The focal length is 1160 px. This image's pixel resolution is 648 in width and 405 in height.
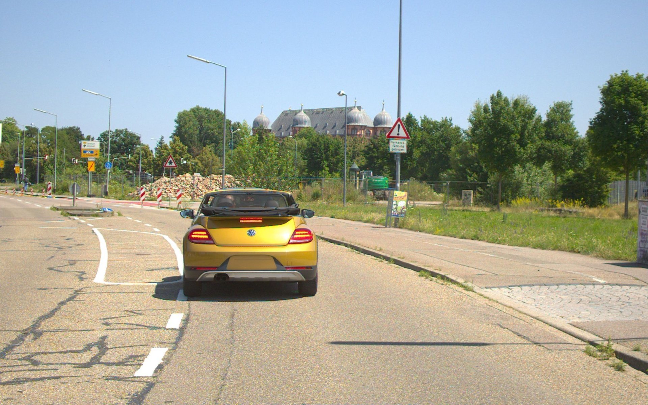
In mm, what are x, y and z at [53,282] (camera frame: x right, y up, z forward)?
(-4119, -1290, 17772)

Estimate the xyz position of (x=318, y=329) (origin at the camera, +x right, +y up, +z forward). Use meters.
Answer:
(-0.03, -1.39, 12.34)

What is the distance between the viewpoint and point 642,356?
1011cm

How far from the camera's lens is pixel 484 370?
379 inches

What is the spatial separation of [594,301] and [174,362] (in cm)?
699

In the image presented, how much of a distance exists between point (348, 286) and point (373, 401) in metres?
9.26

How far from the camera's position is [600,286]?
1659 cm

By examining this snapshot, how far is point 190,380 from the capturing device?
29.1 feet

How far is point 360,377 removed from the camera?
9186 mm

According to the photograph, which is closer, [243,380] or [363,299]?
[243,380]

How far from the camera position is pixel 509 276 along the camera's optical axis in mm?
17933

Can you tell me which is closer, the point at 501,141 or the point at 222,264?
the point at 222,264

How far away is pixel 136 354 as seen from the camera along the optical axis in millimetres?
10491

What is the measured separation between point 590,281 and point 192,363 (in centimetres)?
876

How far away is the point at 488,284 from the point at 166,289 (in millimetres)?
4728

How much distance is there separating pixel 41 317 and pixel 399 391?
6117mm

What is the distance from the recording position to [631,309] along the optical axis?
46.3 ft

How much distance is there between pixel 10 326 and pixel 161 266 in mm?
8810

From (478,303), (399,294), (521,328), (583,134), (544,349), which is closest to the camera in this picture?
(544,349)

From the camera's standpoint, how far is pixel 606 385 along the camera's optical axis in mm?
9007

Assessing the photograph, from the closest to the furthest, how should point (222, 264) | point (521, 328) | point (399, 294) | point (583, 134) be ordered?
point (521, 328)
point (222, 264)
point (399, 294)
point (583, 134)

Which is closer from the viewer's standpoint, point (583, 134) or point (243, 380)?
point (243, 380)

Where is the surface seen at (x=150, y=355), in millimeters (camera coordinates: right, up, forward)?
(-1547, -1405, 10435)
